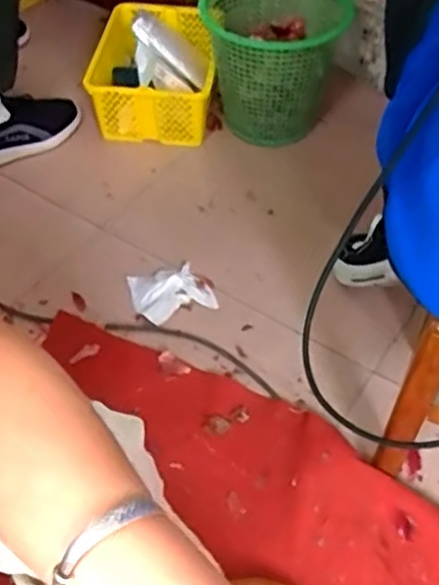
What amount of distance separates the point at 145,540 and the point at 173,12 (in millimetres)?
1222

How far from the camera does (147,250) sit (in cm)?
107.8

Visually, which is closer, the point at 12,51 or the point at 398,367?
the point at 398,367

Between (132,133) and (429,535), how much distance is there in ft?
2.755

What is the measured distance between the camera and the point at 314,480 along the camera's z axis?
797 millimetres

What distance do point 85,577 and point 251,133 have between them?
1.050m

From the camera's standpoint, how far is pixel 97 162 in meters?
1.198

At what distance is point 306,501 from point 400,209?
40.0 centimetres

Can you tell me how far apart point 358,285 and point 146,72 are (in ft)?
1.866

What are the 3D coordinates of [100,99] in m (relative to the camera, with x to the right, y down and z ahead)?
(-0.205, -0.330, 1.192)

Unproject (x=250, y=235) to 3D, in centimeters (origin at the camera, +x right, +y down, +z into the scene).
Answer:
(5.1, -9.2, 109.5)

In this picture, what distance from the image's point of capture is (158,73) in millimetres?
1249

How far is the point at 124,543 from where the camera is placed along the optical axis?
0.887 ft

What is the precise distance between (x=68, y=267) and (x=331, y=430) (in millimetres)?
485

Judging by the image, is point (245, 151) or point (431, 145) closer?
point (431, 145)

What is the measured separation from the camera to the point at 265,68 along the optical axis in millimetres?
1104

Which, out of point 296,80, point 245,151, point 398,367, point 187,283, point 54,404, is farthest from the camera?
point 245,151

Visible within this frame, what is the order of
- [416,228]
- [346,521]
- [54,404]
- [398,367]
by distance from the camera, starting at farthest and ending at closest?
[398,367] → [346,521] → [416,228] → [54,404]

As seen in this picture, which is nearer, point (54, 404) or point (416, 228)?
point (54, 404)

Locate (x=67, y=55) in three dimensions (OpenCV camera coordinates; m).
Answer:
(-0.351, -0.545, 1.615)

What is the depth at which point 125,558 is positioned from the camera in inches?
10.53

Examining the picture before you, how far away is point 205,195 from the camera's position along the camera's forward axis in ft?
3.762

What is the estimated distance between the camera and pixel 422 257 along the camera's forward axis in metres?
0.560
